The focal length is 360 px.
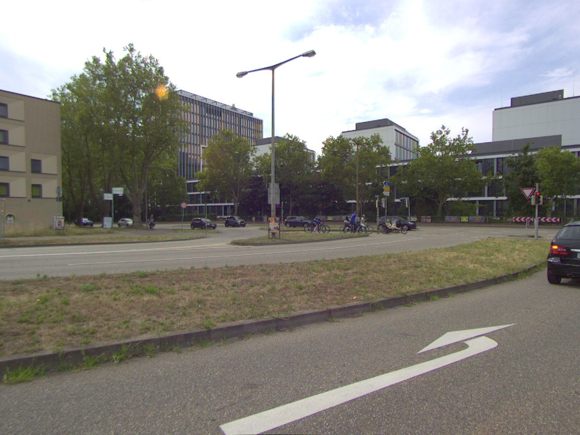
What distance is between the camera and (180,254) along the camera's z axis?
1273cm

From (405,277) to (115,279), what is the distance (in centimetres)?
613

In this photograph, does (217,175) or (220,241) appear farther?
(217,175)

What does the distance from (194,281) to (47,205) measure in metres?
44.1

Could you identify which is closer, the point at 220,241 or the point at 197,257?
the point at 197,257

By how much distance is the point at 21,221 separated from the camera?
39.2 metres

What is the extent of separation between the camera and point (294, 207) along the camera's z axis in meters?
63.8

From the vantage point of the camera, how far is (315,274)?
7.95m

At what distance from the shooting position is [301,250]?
14.4 m

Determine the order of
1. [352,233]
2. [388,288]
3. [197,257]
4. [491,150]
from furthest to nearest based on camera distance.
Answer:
1. [491,150]
2. [352,233]
3. [197,257]
4. [388,288]

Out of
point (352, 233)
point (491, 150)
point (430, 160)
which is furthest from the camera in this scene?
point (491, 150)

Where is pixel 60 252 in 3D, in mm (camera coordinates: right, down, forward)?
(-8832, 1277, 13460)

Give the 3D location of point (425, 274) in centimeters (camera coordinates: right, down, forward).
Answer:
(330, 135, 881)

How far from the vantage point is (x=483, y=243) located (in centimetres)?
1614

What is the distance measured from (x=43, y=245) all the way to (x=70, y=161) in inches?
1750

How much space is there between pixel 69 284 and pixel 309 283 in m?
4.21

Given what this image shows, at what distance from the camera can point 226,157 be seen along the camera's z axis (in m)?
69.0

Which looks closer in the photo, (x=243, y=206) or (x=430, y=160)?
(x=430, y=160)

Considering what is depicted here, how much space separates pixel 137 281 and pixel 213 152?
59.5m

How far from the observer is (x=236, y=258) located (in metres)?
11.3

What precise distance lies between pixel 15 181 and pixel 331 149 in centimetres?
4134

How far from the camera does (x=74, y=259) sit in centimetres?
1077

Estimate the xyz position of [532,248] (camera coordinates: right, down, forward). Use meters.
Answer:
(10.50, 1.28, 15.80)
